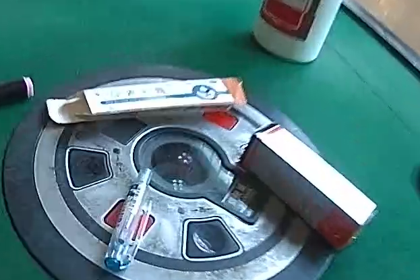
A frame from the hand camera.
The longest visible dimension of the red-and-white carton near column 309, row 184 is 90 mm.
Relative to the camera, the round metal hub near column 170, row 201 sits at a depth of 255 mm.
